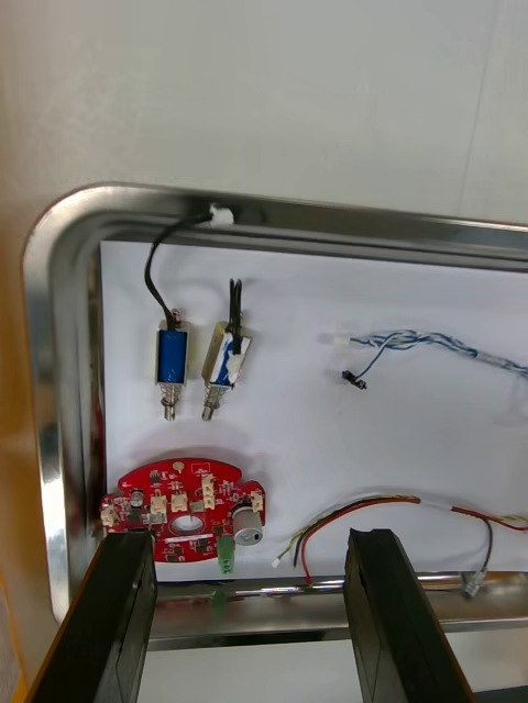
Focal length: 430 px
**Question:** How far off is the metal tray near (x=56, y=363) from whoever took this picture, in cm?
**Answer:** about 18.7 centimeters

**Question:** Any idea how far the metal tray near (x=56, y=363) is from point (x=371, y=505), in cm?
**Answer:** about 20.4 centimeters

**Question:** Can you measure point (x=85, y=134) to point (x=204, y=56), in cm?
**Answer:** about 6.0 centimeters

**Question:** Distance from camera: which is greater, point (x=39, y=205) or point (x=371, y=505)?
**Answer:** point (x=371, y=505)

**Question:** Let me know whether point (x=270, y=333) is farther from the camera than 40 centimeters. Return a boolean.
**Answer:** false

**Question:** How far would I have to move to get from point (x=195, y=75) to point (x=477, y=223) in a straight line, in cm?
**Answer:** about 14.0 centimeters

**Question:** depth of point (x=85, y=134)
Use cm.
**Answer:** about 18.2 centimeters

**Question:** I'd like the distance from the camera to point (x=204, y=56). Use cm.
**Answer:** about 17.9 centimeters

